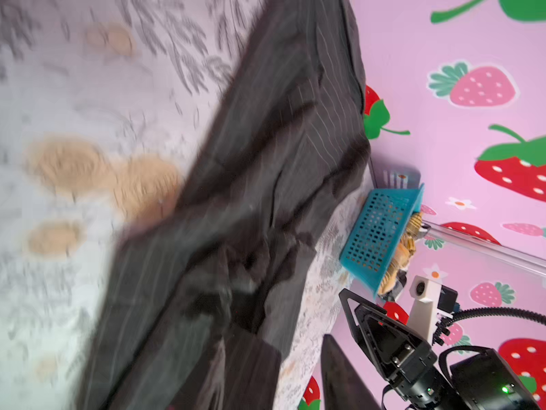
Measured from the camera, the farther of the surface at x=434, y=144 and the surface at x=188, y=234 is the surface at x=434, y=144.
